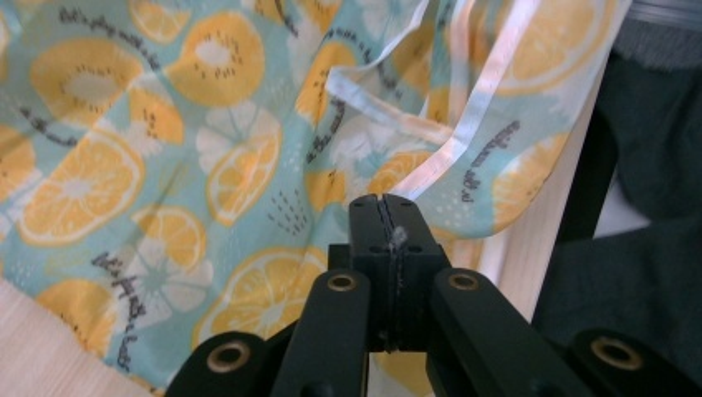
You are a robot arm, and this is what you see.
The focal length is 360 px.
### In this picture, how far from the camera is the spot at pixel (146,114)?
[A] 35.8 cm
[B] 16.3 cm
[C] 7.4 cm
B

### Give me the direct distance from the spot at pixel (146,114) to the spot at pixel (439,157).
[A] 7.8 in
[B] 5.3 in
B

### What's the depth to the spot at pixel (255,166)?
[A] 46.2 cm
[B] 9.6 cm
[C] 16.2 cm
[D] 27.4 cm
C

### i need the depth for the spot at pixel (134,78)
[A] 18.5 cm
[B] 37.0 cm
A

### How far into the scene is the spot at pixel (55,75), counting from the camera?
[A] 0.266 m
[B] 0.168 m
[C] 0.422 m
B

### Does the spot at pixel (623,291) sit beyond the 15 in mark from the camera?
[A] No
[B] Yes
A

